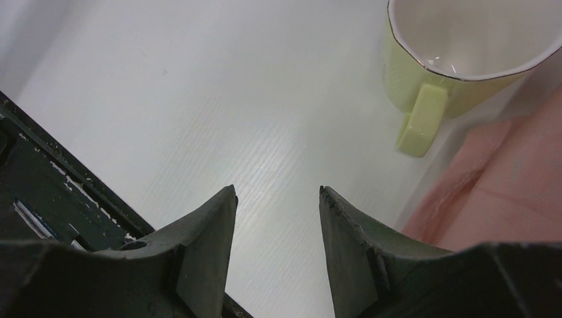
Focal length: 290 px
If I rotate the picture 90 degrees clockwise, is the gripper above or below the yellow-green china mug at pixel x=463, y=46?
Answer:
above
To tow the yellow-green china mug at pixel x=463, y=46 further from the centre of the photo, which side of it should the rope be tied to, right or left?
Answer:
right
